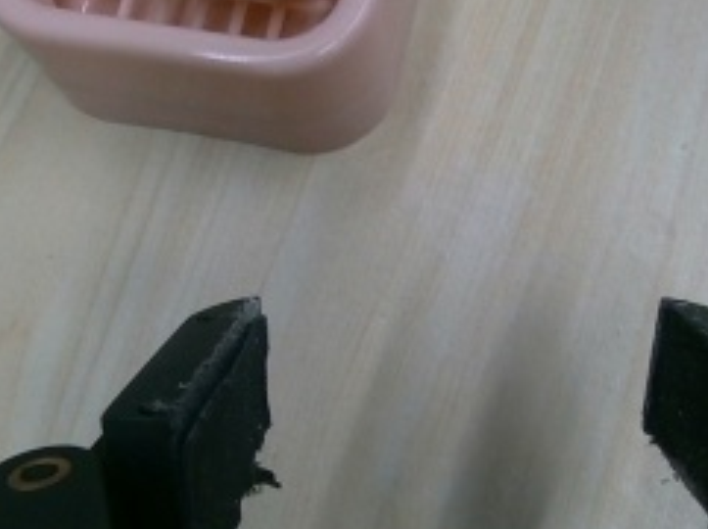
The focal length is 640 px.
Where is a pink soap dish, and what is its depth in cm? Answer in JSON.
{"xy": [262, 72], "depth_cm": 12.3}
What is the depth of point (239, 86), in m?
0.13
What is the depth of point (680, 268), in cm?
14.2
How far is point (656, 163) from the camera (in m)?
0.15
